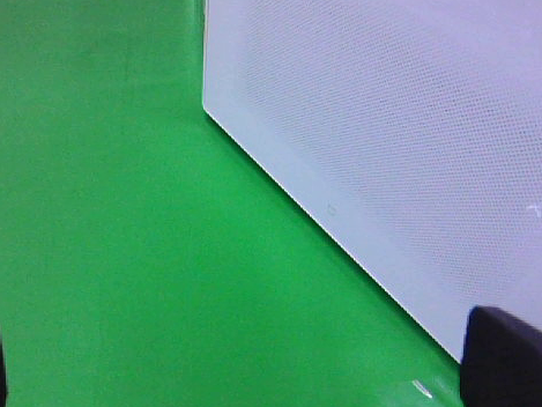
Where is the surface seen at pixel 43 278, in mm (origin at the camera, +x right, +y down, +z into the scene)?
(-173, 57, 426)

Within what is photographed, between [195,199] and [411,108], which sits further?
[195,199]

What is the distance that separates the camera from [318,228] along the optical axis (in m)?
0.488

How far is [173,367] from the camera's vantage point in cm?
39.1

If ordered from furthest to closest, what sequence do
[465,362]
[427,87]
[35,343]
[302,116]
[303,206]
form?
1. [303,206]
2. [302,116]
3. [35,343]
4. [427,87]
5. [465,362]

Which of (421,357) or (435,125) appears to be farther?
(421,357)

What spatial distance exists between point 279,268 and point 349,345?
80 millimetres

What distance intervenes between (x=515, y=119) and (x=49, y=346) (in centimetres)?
32.4

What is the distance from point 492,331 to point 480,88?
216 mm

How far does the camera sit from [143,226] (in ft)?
1.540

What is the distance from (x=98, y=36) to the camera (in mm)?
644

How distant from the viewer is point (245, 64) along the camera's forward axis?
46.9cm

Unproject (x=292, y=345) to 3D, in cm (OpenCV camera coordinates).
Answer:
(1.6, 10.2, 41.2)

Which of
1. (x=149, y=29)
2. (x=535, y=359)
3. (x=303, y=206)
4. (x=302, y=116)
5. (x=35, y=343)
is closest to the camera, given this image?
(x=535, y=359)

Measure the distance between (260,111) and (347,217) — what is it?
116mm

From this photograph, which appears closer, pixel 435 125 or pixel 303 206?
pixel 435 125

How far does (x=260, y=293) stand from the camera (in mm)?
438

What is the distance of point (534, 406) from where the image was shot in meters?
0.100

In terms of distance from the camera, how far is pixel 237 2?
17.50 inches

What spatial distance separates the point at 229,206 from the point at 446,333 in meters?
0.200

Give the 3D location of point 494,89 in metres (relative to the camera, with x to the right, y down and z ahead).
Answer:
(0.111, -0.057, 0.294)

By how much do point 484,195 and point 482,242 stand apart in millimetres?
32

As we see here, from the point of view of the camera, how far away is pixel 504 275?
0.342 meters
